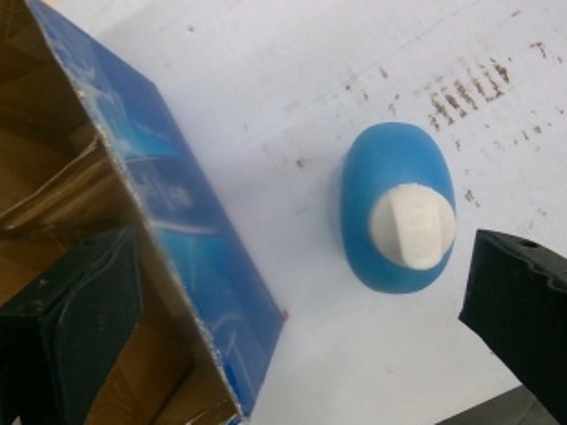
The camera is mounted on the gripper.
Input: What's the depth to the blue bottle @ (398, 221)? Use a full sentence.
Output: As far as I can tell, the blue bottle @ (398, 221) is 15.2 cm from the camera.
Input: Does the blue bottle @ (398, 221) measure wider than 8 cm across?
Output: no
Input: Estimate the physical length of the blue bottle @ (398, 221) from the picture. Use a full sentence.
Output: The real-world length of the blue bottle @ (398, 221) comes to approximately 8.2 cm.
